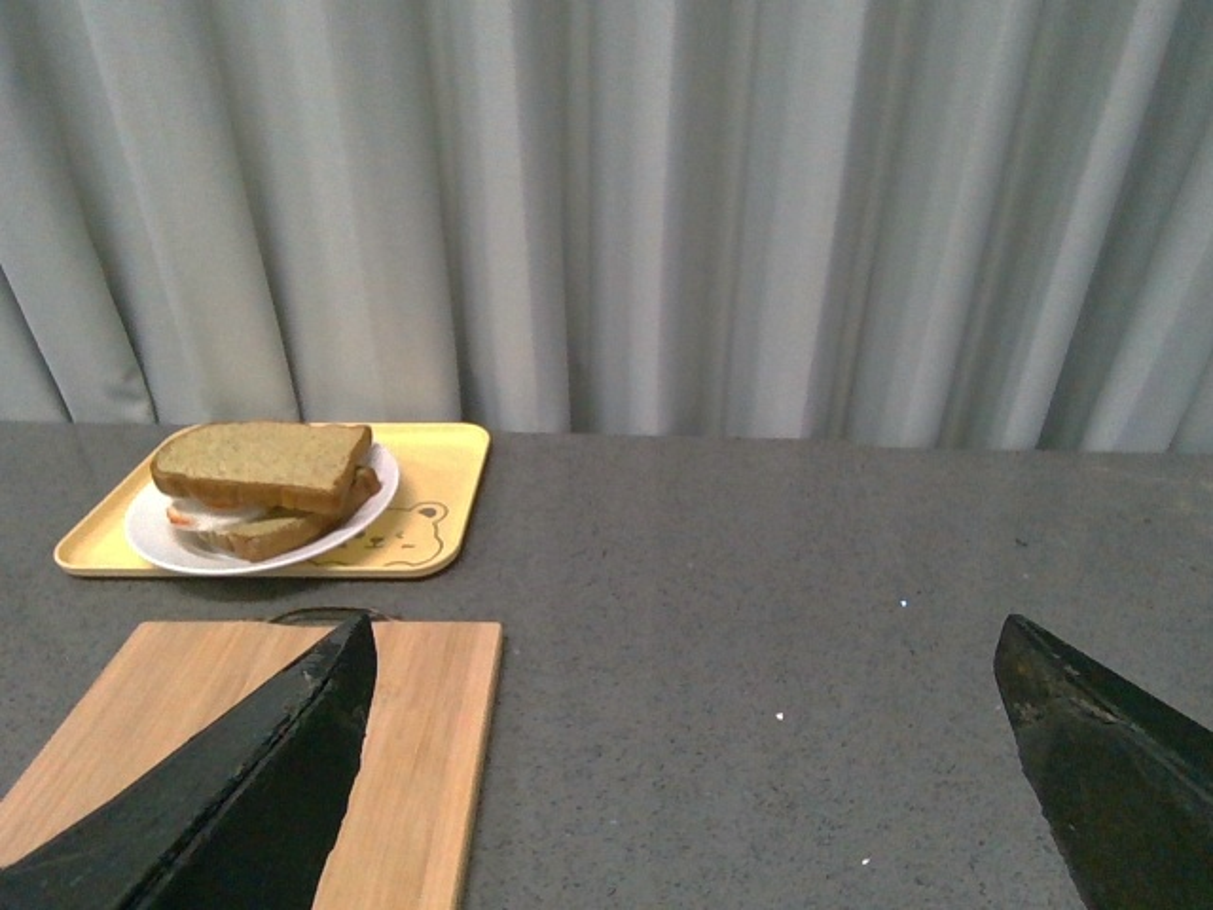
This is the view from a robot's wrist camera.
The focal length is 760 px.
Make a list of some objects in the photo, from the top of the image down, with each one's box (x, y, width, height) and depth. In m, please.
- gray curtain: [0, 0, 1213, 451], 0.670 m
- sandwich: [150, 421, 231, 140], 0.544 m
- yellow tray: [53, 423, 436, 155], 0.605 m
- white plate: [125, 444, 275, 132], 0.573 m
- wooden cutting board: [0, 622, 502, 288], 0.353 m

